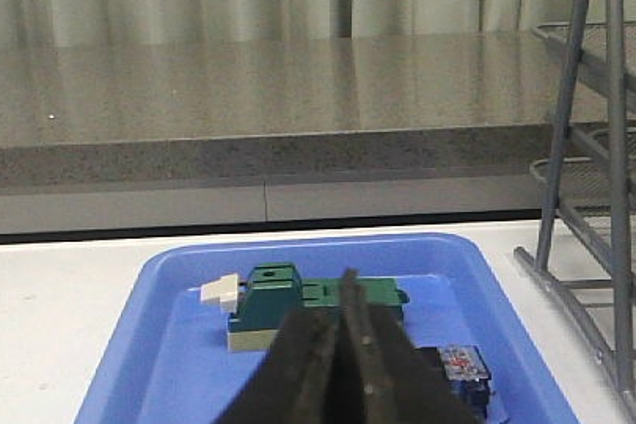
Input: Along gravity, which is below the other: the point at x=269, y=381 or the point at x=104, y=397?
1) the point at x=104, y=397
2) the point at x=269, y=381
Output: 1
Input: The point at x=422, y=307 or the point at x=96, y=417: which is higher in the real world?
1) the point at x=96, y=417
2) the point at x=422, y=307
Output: 1
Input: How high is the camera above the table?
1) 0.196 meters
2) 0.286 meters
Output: 2
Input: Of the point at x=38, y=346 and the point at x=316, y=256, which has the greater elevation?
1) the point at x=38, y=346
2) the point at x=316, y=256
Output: 2
